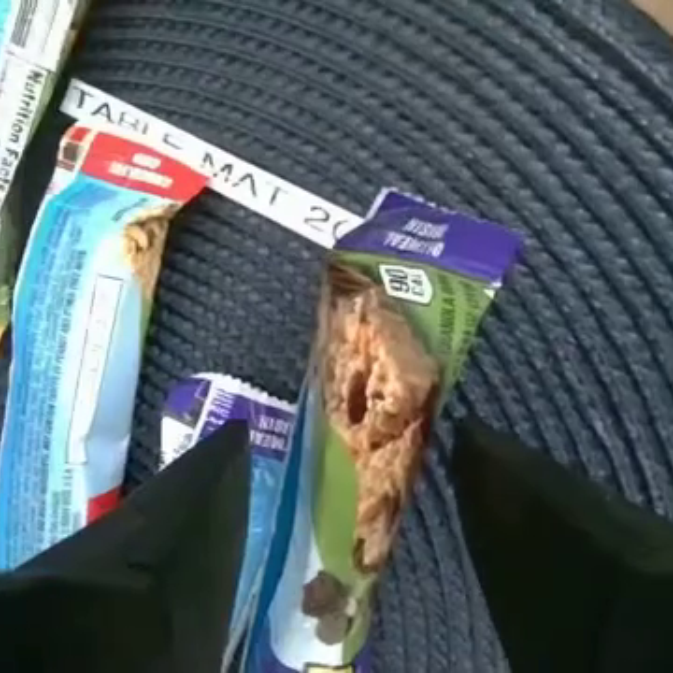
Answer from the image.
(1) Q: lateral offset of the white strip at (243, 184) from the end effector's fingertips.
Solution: Maybe 2.2 cm to the left.
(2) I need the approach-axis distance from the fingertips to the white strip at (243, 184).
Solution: 4.8 cm along the approach axis.
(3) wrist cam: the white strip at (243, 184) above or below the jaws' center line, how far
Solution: 4.0 cm up relative to the gripper axis.
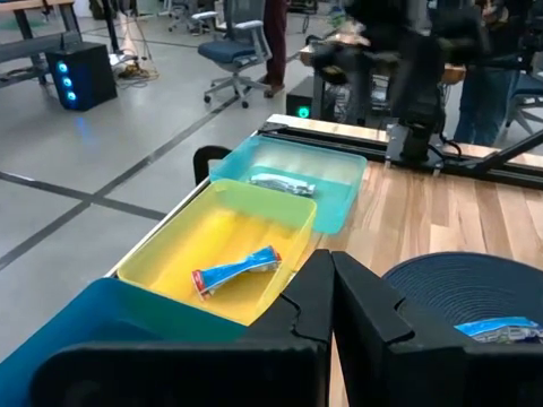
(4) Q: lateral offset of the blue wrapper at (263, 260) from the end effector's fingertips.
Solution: Maybe 6.9 cm to the left.
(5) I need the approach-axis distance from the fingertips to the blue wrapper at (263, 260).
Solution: 38.3 cm along the approach axis.
